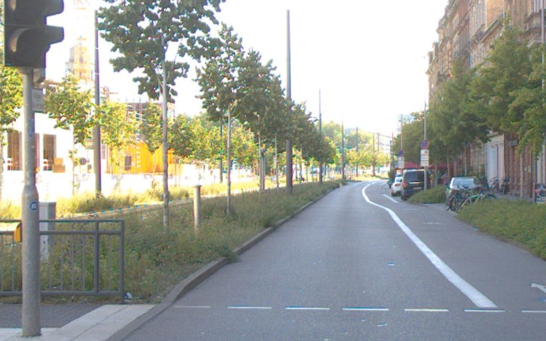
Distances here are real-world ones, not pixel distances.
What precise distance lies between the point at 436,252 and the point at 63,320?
1201 centimetres

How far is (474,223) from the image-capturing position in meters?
33.6

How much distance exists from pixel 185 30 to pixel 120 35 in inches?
46.4

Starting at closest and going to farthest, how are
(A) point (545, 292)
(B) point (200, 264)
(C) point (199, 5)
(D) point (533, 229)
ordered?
(A) point (545, 292)
(B) point (200, 264)
(C) point (199, 5)
(D) point (533, 229)

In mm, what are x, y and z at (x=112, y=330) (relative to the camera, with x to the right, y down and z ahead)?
(-1574, 1506, 10312)

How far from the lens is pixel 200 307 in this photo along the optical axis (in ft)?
40.4

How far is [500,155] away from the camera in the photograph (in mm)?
76414

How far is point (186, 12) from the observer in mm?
18849

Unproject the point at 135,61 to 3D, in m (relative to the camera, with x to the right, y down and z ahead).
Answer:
(-2.47, -1.87, 18.84)

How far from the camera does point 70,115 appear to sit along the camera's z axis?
5042 centimetres

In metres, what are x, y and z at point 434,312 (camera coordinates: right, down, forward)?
(1.89, 1.59, 11.85)

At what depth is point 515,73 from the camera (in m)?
38.0

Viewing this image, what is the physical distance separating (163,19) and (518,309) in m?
9.82

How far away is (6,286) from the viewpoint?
43.3ft

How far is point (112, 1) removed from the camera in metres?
18.6

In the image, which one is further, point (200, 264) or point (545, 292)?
point (200, 264)

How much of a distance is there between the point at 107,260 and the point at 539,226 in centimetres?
1380

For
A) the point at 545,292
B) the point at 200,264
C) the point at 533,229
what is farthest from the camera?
the point at 533,229

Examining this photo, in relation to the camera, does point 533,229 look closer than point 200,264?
No

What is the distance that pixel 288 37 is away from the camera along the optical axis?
178ft

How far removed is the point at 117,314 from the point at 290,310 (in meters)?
1.97

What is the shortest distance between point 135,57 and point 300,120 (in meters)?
40.2
